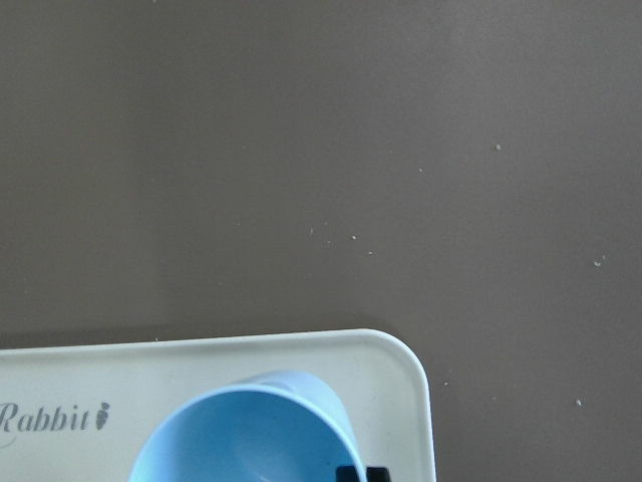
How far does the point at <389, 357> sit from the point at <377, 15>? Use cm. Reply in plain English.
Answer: Around 19.7 cm, point to point.
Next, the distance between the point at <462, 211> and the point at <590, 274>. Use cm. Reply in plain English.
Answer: approx 7.7 cm
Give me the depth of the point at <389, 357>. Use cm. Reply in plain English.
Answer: Roughly 26.1 cm.
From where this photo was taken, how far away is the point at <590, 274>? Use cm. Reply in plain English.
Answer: 25.5 cm.
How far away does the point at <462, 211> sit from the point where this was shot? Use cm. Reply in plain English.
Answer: The depth is 26.3 cm.
